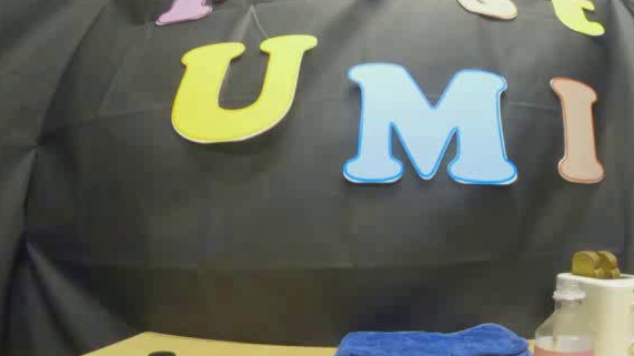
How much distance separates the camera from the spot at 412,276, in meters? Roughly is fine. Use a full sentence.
The z-distance from the camera to the spot at 412,276 is 0.68 meters.

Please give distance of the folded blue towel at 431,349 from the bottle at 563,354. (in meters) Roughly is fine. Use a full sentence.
The bottle at 563,354 lies at a distance from the folded blue towel at 431,349 of about 0.34 meters.

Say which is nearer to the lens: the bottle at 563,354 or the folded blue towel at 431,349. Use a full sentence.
Measured from the camera, the closer of the bottle at 563,354 and the folded blue towel at 431,349 is the bottle.

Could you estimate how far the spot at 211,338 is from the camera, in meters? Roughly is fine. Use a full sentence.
The distance between the camera and the spot at 211,338 comes out to 0.71 meters.

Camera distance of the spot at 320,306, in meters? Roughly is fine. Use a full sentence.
In this image, the depth of the spot at 320,306 is roughly 0.69 meters.

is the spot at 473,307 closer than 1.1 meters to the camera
Yep.

